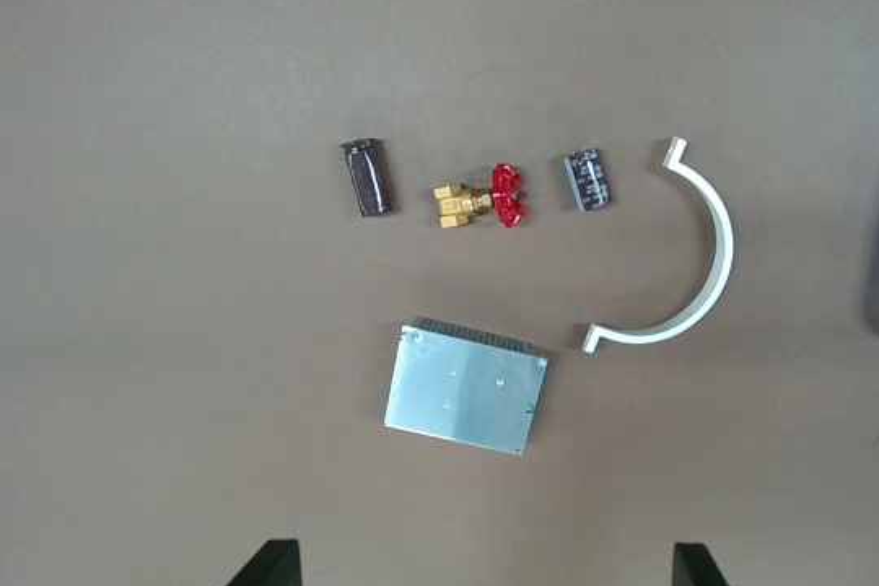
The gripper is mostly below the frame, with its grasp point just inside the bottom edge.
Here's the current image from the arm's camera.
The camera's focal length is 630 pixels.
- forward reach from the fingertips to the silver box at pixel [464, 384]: 15.6 in
